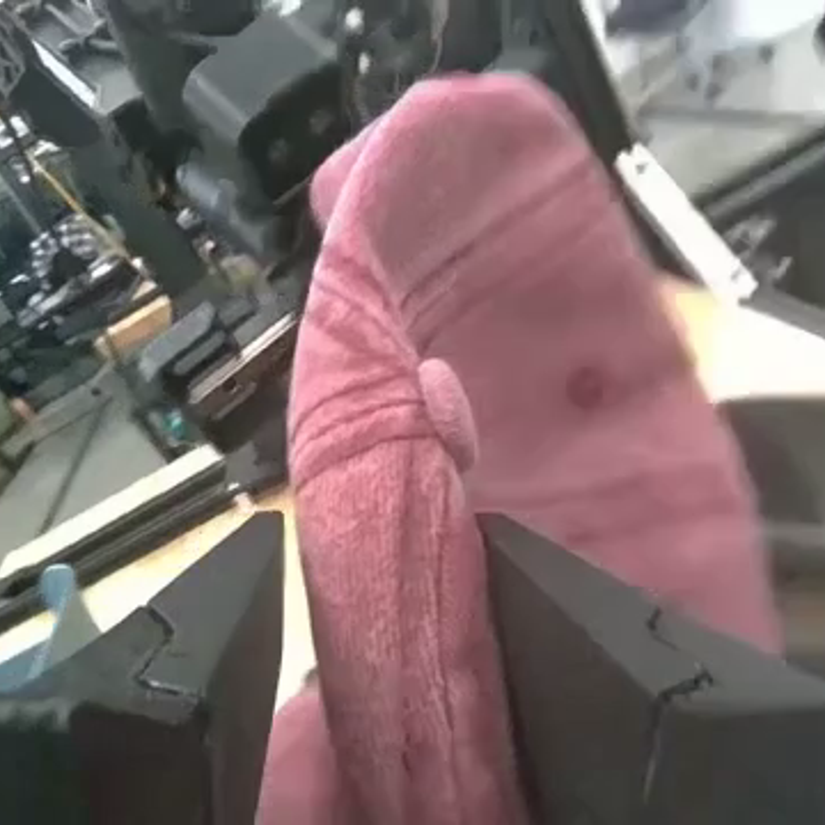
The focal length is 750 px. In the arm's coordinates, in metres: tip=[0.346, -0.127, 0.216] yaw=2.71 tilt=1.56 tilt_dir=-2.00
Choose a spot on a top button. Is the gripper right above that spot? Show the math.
Top button: at (445, 409)
Going straight down, the gripper lands at: (382, 549)
Gap right in the image ≈ 0.019 m
Gap up in the image ≈ -0.005 m, ignoring height (the point only appears above the landing spot because of the viewpoint)
Image right, in the arm's axes = (cos(yaw), sin(yaw)) = (cos(2.71), sin(2.71)) = (-0.908, 0.418)
Image up, in the arm's axes = (-sin(yaw), cos(yaw)) = (-0.418, -0.908)
Move = gap right · image right + gap up · image up = 0.019 · (-0.908, 0.418) + (-0.005) · (-0.418, -0.908) = (-0.015, 0.012) m
New position = tip + move = (0.346, -0.127) + (-0.015, 0.012) = (0.331, -0.115) m
Length of the move = √((-0.015)² + 0.012²) = 0.019 m
Lined up (within 0.02 m)? 0.019 < 0.02, so yes
